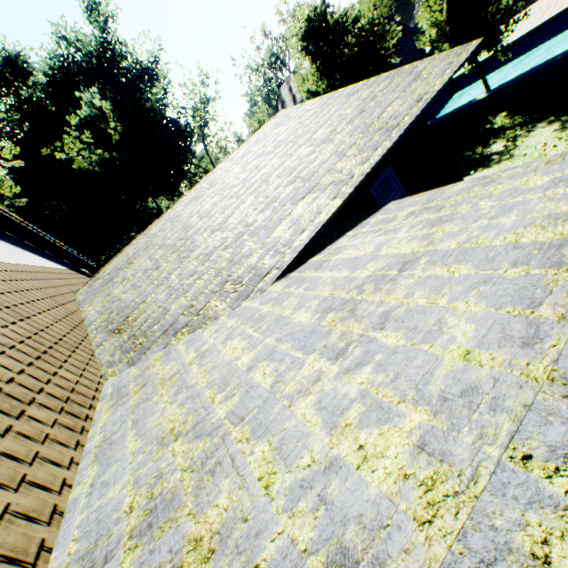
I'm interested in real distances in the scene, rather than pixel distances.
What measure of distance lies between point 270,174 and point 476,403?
7.31m

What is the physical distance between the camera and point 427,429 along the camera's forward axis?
121 centimetres

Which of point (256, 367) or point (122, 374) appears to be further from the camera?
point (122, 374)

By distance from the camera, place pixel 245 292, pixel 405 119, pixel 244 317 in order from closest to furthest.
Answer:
pixel 244 317
pixel 245 292
pixel 405 119

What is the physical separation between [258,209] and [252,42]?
60.1m

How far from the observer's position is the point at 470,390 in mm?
1256

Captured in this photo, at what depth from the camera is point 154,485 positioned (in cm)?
184

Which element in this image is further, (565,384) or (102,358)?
(102,358)

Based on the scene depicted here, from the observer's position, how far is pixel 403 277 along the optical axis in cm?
242

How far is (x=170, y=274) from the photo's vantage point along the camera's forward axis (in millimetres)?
6352

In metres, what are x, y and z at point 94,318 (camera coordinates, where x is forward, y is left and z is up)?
(6.86, 4.57, -0.82)

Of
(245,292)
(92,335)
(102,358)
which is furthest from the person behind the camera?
(92,335)

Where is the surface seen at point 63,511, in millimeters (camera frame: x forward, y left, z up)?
(2115, 1643, -1695)

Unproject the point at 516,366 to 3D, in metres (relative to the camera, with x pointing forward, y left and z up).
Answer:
(1.24, -1.01, -0.36)

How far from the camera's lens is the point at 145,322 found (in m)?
5.43

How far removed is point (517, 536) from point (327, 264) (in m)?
3.10

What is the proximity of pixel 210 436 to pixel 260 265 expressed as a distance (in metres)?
3.11

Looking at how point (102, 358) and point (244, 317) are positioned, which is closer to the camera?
point (244, 317)

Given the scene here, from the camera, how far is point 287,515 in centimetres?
122

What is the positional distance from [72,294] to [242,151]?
755 cm

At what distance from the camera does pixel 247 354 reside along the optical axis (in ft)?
9.04

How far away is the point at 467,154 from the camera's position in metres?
10.7

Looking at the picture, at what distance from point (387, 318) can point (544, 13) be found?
1046 inches
